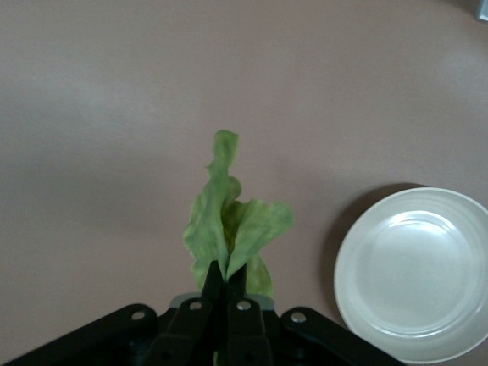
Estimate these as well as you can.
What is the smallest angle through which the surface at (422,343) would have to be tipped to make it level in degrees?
29
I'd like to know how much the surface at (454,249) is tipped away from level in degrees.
1
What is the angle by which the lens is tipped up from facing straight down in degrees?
6
